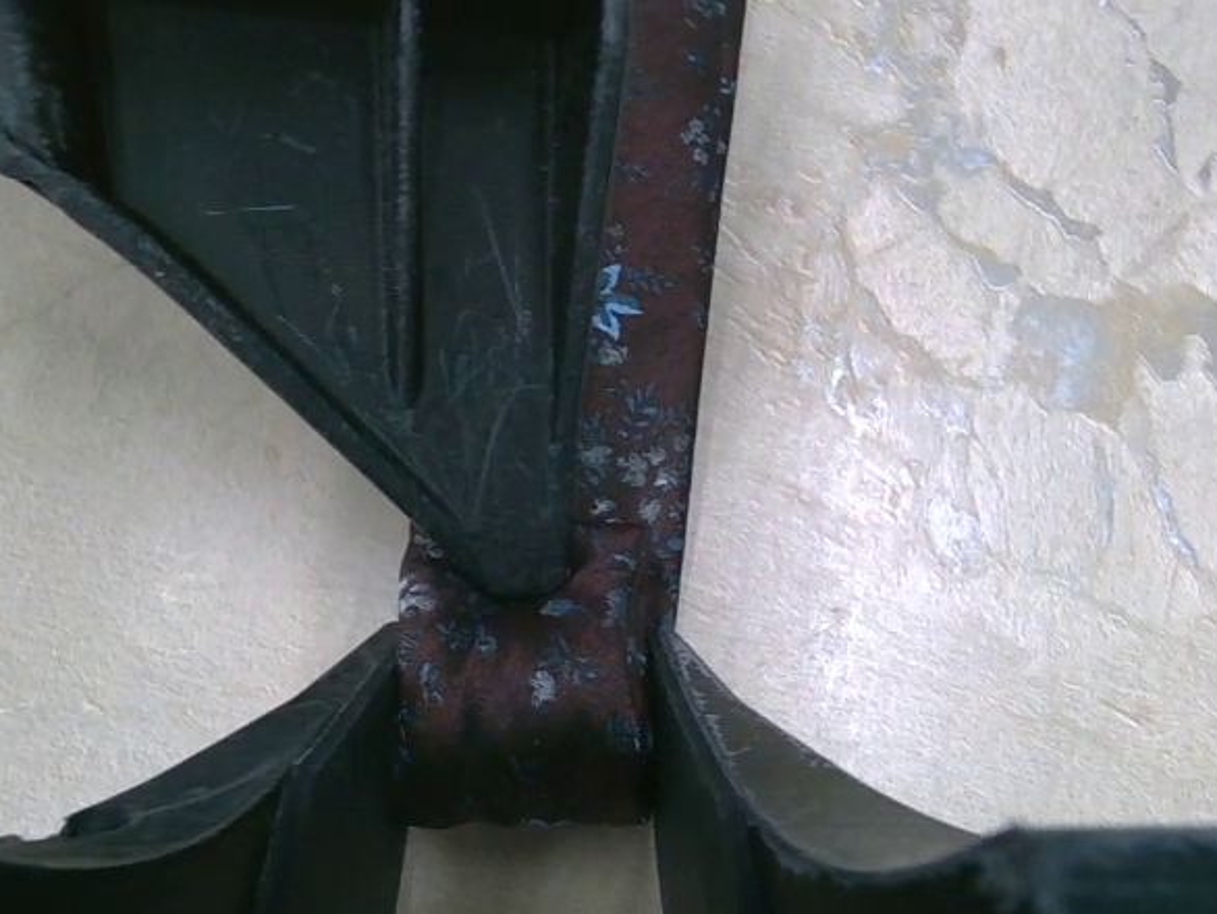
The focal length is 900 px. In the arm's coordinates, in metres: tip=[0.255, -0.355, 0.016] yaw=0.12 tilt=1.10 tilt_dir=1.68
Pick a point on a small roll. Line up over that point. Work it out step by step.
Small roll: at (526, 728)
Spot straight below the gripper: (531, 649)
Offset right in the image: about -0.001 m
Offset up in the image: about -0.013 m
Image right, in the arm's axes = (cos(yaw), sin(yaw)) = (cos(0.12), sin(0.12)) = (0.993, 0.120)
Image up, in the arm's axes = (-sin(yaw), cos(yaw)) = (-0.120, 0.993)
Move = offset right * image right + offset up * image up = -0.001 * (0.993, 0.120) + (-0.013) * (-0.120, 0.993) = (0.001, -0.013) m
New position = tip + move = (0.255, -0.355) + (0.001, -0.013) = (0.256, -0.368) m
Distance to move = sqrt(0.001^2 + (-0.013)^2) = 0.013 m
Lined up before the move (within 0.02 m)? 0.013 < 0.02, so yes
